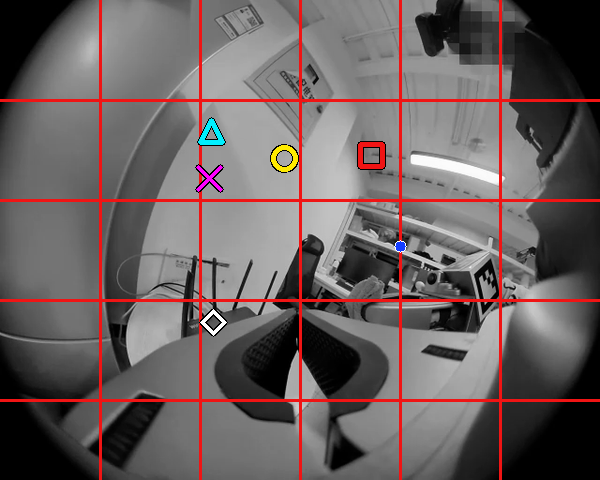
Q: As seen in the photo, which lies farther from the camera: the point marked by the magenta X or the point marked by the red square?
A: The point marked by the red square.
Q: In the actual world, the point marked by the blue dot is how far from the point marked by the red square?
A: 179.8 cm.
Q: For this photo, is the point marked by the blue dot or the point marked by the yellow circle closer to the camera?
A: The point marked by the yellow circle.
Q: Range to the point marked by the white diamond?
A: 32.7 cm.
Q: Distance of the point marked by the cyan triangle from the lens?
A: 42.8 cm.
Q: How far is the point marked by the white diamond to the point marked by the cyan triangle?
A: 67.3 cm.
